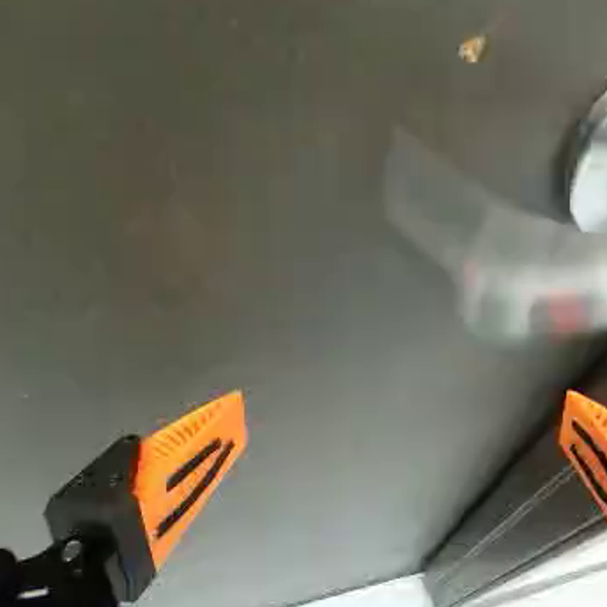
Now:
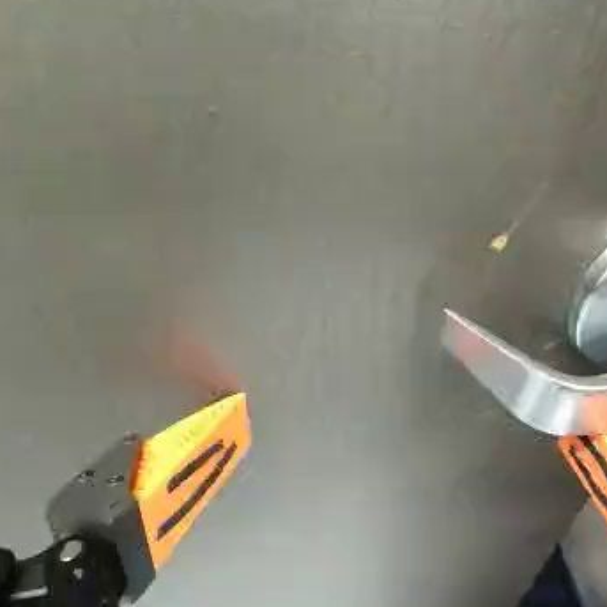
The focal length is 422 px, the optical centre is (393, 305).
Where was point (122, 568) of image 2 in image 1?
on the gripper
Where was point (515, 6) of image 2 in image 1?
out of view
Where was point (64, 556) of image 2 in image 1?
on the gripper
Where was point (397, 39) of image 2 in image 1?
out of view
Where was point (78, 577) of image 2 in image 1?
on the gripper
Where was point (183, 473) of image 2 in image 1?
on the gripper
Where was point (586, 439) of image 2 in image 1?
on the gripper
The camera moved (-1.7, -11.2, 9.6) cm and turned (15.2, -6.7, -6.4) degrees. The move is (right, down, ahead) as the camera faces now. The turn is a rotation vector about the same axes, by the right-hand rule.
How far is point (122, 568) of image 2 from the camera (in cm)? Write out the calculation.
Match in image 1: it moves with the camera, so can't triangulate
Depth: about 11.1 cm
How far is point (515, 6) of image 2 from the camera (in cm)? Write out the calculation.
Match in image 1: out of view, so can't triangulate
Depth: about 18.7 cm
